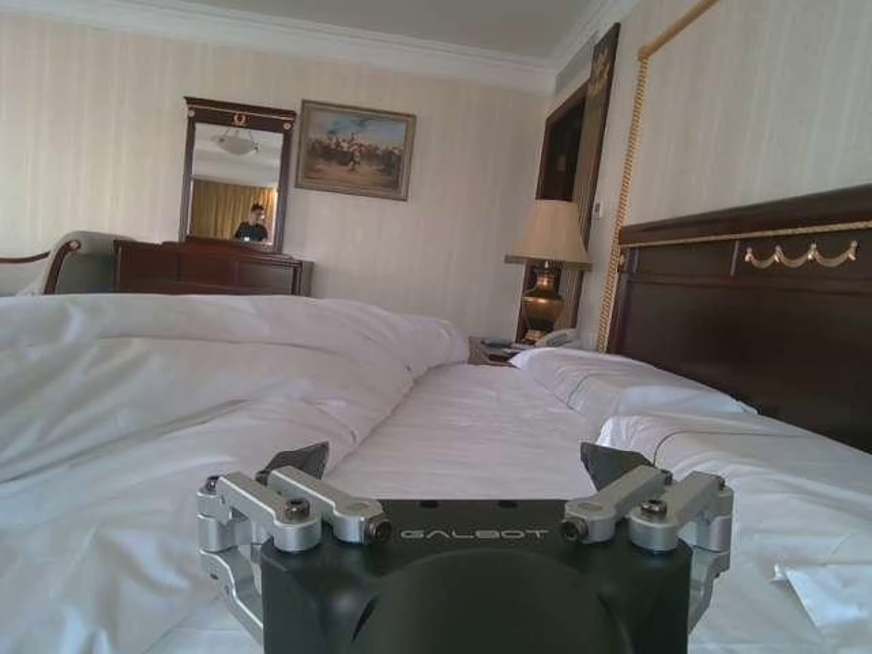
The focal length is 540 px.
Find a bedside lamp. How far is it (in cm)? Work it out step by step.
Position in the image: (549, 245)
Edges: (535, 202), (559, 316)
Apparent span = sqrt((559 - 535)^2 + (316 - 202)^2) = 116 px
Actual span ≈ 57.3 cm
Depth = focal length * actual span / apparent span = 540 * 57.3 / 116 = 266.7 cm
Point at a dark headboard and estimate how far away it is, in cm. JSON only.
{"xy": [777, 334], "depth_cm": 130.1}
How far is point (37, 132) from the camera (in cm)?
355.8
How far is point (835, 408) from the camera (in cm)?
112.0
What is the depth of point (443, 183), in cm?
381.4
